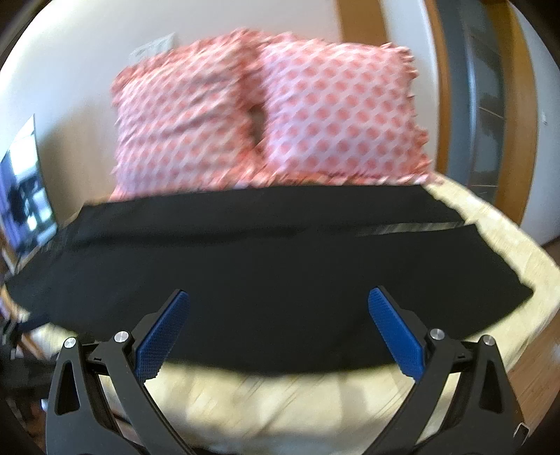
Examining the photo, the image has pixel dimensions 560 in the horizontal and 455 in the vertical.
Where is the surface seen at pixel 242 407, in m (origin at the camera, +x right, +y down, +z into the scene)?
(-0.024, 0.118, 0.105)

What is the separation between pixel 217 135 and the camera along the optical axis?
18.79 inches

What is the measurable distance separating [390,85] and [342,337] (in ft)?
1.71

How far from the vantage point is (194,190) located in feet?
1.61

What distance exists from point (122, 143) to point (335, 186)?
605 mm

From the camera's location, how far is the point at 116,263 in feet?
0.82

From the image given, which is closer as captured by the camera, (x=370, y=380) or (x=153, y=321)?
(x=153, y=321)

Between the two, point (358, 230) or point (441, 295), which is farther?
point (358, 230)

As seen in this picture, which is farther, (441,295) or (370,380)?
(441,295)

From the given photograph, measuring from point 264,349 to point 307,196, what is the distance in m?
0.28

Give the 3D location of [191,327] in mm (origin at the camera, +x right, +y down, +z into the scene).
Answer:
(-77, 87, 164)

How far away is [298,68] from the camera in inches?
15.49

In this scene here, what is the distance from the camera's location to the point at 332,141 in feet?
1.40

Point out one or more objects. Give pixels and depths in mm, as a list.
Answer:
- pants (265, 273): 221 mm
- cream bedspread (280, 396): 112 mm
- pillows (273, 125): 482 mm

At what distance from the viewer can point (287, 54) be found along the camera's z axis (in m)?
0.39

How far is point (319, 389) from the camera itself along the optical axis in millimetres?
114

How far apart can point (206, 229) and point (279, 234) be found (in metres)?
0.11

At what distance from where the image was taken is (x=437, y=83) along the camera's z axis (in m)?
0.47
